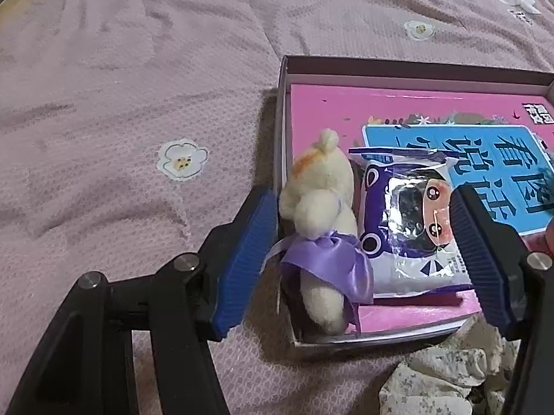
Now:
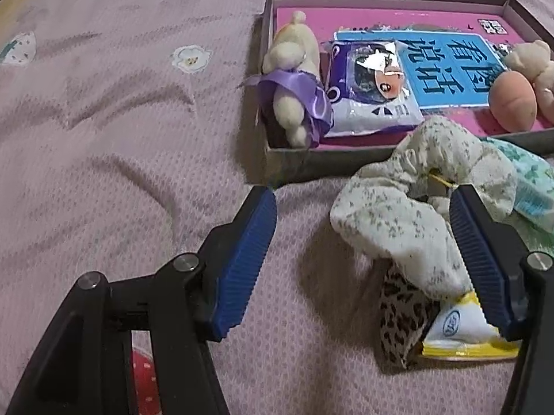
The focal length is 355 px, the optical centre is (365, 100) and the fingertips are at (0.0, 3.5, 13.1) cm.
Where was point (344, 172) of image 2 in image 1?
[387, 349]
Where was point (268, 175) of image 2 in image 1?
[292, 355]
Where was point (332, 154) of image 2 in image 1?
[376, 342]
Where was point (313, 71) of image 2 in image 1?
[350, 226]
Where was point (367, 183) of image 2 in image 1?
[423, 385]
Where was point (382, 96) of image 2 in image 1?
[431, 244]
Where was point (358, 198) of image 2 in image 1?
[415, 411]
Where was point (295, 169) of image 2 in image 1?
[329, 353]
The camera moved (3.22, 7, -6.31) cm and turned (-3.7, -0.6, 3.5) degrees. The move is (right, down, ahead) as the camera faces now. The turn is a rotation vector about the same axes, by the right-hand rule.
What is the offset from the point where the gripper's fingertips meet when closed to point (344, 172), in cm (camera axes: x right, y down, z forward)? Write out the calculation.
Match in image 1: (387, 349)
Lens distortion: too large to triangulate
Depth: about 21.5 cm
Right of the camera = (x - centre x) * depth / focal length = (344 - 365) * 21.5 / 355 = -1.3 cm
Down from the camera = (y - centre y) * depth / focal length = (172 - 100) * 21.5 / 355 = 4.4 cm
Offset = (right, down, depth) - fingertips = (-1.3, 4.4, 21.5) - (0.0, 3.5, 13.1) = (-1.3, 0.9, 8.4) cm
Between the fingers? no
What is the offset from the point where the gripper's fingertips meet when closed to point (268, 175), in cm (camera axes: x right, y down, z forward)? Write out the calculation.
Match in image 1: (292, 355)
Lens distortion: too large to triangulate
Depth: about 20.7 cm
Right of the camera: about -5.9 cm
Down from the camera: about 4.6 cm
Offset = (right, down, depth) - fingertips = (-5.9, 4.6, 20.7) - (0.0, 3.5, 13.1) = (-5.9, 1.1, 7.6) cm
Between the fingers? no
